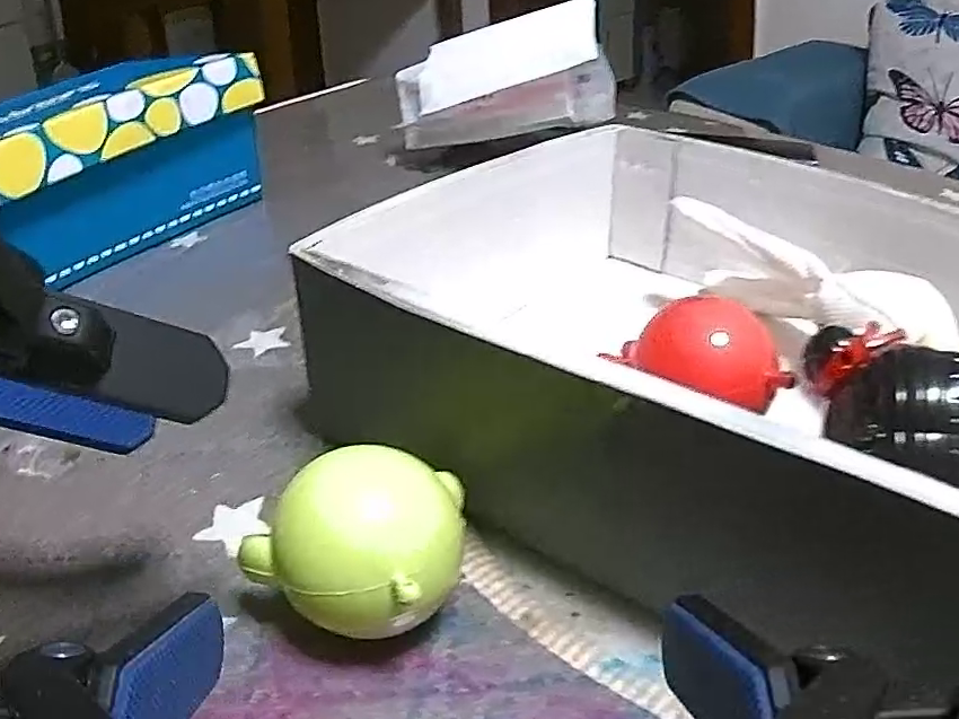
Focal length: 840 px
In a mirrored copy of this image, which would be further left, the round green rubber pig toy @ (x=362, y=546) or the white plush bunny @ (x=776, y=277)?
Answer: the white plush bunny
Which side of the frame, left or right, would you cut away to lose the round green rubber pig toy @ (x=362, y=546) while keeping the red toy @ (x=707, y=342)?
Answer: left
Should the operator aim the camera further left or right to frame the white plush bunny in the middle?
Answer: right
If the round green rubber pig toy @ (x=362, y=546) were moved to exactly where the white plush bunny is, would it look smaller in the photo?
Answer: yes
